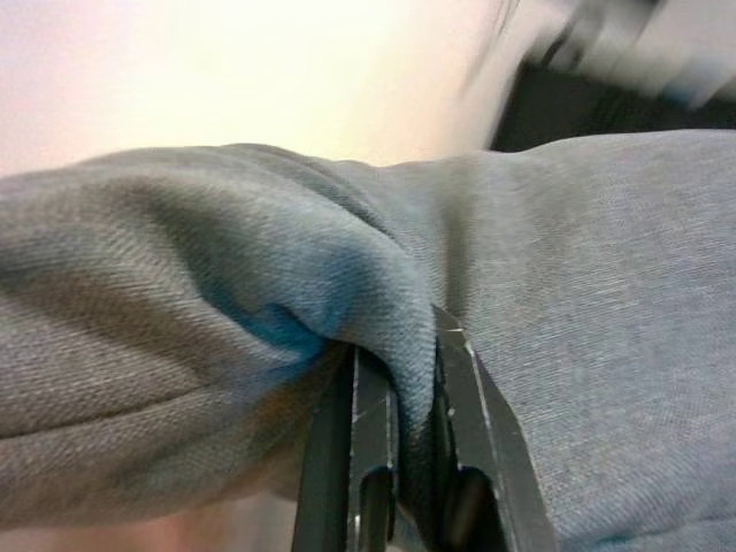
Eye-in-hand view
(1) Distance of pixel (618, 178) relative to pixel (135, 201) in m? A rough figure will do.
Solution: 0.12 m.
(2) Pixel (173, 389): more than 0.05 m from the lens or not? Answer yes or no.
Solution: Yes.
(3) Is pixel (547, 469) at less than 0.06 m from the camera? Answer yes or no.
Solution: No.
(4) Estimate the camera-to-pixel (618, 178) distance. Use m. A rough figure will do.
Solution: 0.13 m.
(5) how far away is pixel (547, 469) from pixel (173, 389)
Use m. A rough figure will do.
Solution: 0.07 m.
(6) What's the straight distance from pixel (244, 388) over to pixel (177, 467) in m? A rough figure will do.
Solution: 0.02 m.
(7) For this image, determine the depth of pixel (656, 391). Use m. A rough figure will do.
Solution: 0.10 m.
